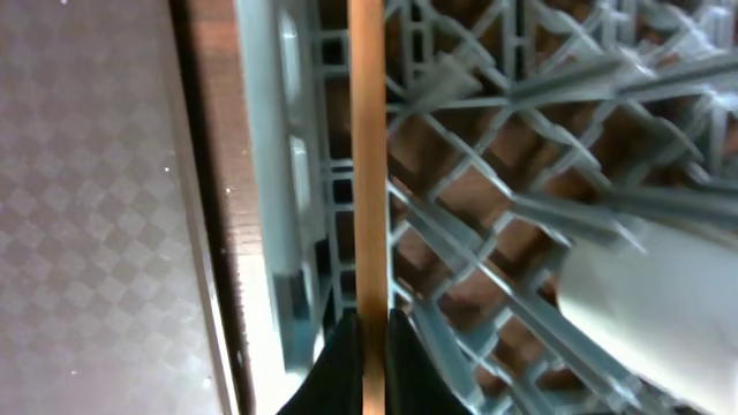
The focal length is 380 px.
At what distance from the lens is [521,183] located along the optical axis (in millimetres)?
201

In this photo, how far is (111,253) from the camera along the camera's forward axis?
198 mm

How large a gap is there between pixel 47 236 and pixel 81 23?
11.0cm

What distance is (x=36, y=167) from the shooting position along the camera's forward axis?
0.621ft

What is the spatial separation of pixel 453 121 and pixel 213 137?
0.407ft

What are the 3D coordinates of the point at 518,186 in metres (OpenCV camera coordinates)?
(0.082, -0.011, 0.200)

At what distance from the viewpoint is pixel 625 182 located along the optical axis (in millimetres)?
196

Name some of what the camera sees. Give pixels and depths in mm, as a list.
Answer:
- wooden chopstick (368, 150): 85 mm

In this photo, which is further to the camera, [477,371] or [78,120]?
[477,371]

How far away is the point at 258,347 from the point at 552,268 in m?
0.17

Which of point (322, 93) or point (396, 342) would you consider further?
point (322, 93)

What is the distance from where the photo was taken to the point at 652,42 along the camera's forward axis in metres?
0.18

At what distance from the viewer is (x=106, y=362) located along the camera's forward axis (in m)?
0.21

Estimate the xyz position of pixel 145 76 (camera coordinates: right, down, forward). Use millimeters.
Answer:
(-109, -64, 185)

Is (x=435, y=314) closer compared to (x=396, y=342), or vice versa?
(x=396, y=342)

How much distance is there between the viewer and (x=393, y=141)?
19.0 cm

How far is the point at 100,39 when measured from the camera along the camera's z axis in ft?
0.59

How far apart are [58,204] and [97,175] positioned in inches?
1.03
